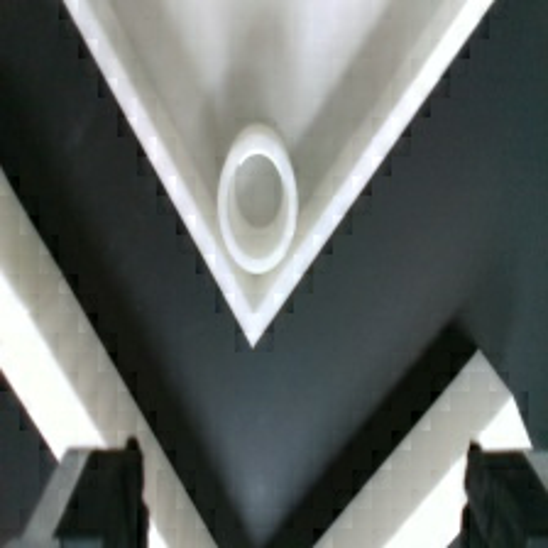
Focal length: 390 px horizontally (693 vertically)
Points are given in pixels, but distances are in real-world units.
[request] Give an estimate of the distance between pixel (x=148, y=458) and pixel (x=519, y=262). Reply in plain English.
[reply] I'd say 194 millimetres.
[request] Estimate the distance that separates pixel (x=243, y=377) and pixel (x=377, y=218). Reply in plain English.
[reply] 82 millimetres
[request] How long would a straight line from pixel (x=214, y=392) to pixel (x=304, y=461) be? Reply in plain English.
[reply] Close to 54 millimetres.
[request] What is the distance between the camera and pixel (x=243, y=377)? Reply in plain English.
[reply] Looks like 201 millimetres.
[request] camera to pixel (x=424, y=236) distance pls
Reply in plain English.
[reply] Roughly 193 millimetres from the viewpoint.
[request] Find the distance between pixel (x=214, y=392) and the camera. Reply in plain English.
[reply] 202 millimetres from the camera.
